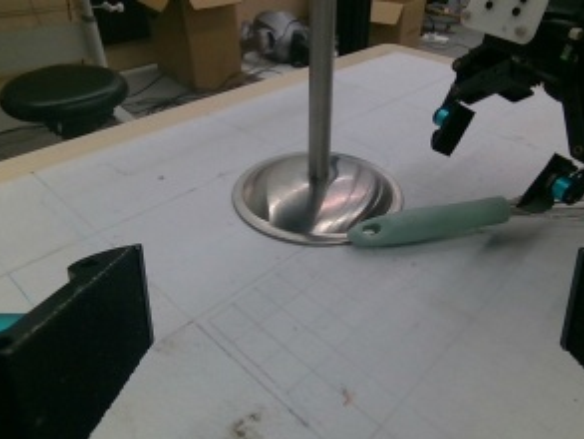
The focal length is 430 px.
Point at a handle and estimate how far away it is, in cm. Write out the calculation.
Pixel: (429, 224)
Endpoints: (349, 235), (509, 211)
Size in the image = √((509 − 349)² + (235 − 211)²) = 162 px
Real size ≈ 12.8 cm
Distance from the camera = focal length × real size / size in the image = 430 × 12.8 / 162 = 34.0 cm
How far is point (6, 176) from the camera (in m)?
0.40
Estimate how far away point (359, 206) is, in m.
0.37
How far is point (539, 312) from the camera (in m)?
0.29
